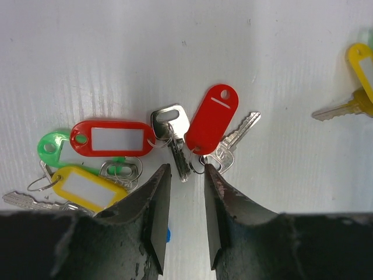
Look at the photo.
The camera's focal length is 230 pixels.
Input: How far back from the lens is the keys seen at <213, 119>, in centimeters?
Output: 14.8 cm.
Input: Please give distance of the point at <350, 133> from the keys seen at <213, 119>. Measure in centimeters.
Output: 11.4 cm.
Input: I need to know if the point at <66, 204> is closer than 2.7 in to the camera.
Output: No.
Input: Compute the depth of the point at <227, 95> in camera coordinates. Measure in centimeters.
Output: 14.7 cm.
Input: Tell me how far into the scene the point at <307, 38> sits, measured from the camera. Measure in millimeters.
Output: 151 mm.
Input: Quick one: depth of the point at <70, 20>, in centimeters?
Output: 12.3 cm.
